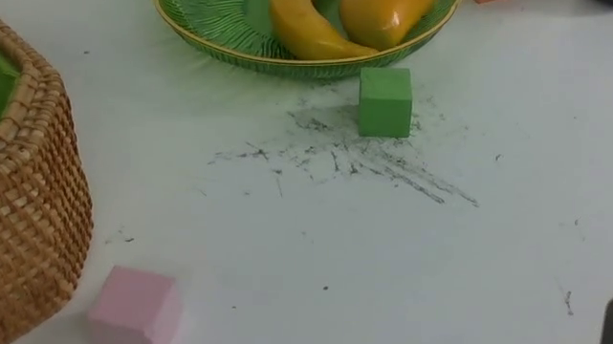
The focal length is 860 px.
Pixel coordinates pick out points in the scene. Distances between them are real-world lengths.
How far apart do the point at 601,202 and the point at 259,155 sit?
22.1 cm

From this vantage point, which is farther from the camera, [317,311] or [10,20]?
[10,20]

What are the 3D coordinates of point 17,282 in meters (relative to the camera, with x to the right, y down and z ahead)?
(-0.146, 0.056, 0.448)

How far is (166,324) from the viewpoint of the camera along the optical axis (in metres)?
0.456

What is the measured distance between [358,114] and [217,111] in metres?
0.098

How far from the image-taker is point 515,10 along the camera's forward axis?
0.692 metres

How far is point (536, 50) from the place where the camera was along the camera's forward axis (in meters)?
0.653

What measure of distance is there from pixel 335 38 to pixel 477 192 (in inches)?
6.00

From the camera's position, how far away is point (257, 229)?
0.526 meters

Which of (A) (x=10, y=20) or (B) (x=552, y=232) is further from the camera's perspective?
(A) (x=10, y=20)

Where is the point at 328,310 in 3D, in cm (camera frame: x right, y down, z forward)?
(1.2, 7.7, 48.4)

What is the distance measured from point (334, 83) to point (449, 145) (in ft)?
0.334

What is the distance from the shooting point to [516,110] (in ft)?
1.976

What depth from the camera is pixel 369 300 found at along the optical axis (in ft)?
1.604

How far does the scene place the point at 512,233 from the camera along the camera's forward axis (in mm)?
522

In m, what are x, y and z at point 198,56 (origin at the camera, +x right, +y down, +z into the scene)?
(-0.081, -0.087, 0.648)

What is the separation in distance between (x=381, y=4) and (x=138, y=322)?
0.958 feet

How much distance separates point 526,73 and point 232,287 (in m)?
0.283

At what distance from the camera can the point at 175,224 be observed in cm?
52.9

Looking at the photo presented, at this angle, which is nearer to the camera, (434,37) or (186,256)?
(186,256)

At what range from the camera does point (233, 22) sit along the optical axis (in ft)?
2.224
